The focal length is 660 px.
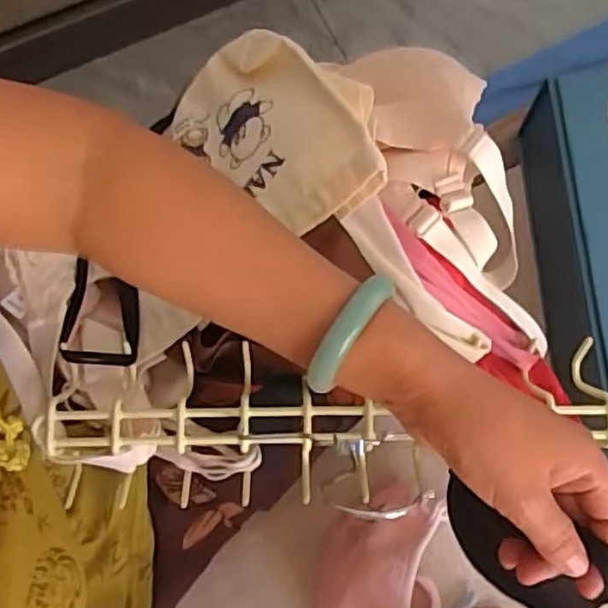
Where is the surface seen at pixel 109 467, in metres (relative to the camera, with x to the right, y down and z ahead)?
(-0.123, 0.103, 0.430)

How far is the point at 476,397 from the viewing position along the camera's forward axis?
301 mm

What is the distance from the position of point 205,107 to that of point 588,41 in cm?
44.7

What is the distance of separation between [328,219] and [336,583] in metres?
0.28

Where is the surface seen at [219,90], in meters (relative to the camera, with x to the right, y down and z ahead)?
(-0.065, -0.167, 0.509)

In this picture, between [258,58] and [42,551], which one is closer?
[42,551]

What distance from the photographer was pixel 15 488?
0.28m

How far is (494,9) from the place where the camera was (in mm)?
1373

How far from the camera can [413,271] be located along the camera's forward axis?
0.42 m

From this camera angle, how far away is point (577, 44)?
68.9 cm

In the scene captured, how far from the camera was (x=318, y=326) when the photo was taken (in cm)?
31.2

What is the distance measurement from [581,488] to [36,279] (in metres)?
0.35

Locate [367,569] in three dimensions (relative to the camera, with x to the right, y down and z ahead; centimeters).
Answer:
(4.7, 19.2, 48.7)

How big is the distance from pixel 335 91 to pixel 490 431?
241 mm

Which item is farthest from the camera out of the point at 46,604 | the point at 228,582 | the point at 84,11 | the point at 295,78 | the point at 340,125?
the point at 84,11

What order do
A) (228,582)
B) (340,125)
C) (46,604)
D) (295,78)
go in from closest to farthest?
(46,604)
(340,125)
(295,78)
(228,582)

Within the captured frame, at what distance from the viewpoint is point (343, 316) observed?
30.8cm

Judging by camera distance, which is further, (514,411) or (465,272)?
(465,272)

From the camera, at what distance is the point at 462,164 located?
42.6 centimetres

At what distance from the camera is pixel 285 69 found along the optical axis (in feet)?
1.52

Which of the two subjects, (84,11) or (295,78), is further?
(84,11)

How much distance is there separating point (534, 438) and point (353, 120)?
21.6cm

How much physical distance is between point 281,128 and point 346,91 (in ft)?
0.17
